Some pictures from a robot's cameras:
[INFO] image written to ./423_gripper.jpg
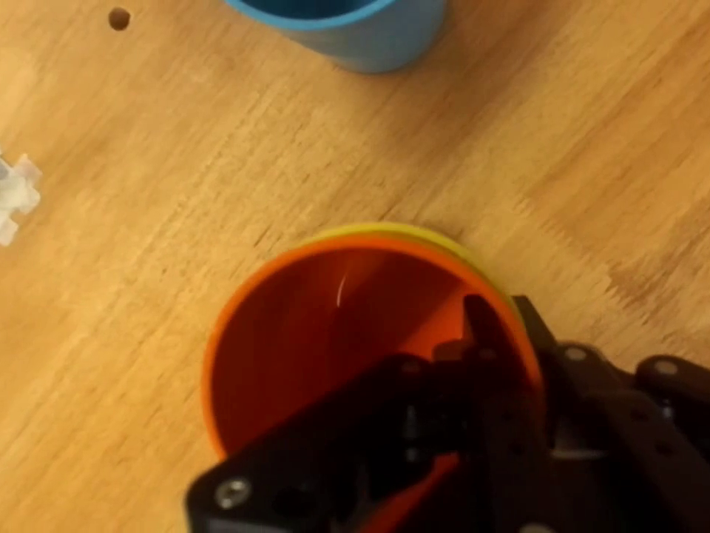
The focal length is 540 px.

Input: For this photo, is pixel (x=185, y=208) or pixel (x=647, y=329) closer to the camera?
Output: Pixel (x=647, y=329).
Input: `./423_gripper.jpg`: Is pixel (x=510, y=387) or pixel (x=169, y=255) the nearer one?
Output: Pixel (x=510, y=387).
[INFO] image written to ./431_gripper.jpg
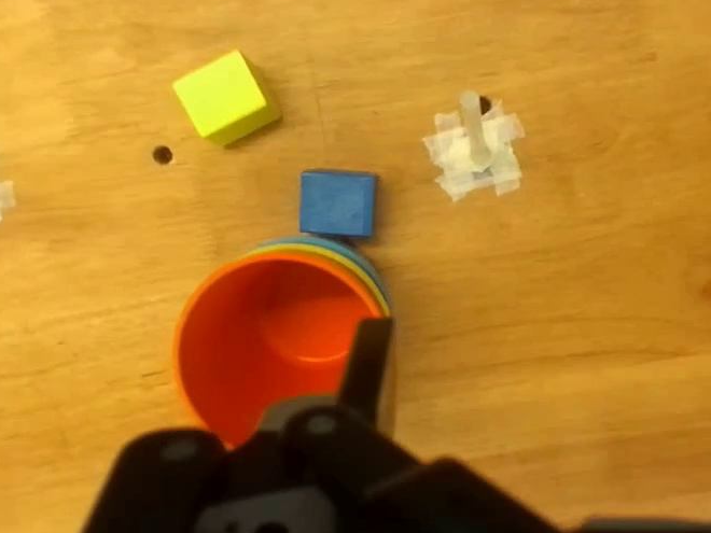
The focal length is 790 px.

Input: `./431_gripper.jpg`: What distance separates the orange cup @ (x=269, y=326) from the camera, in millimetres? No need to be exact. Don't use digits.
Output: Three hundred ninety-one millimetres.
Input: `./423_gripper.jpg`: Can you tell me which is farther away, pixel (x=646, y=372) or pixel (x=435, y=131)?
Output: Pixel (x=435, y=131).
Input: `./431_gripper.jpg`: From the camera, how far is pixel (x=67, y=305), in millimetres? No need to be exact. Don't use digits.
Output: Four hundred twenty-one millimetres.
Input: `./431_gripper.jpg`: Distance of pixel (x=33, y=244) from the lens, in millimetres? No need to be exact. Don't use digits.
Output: Four hundred seventeen millimetres.
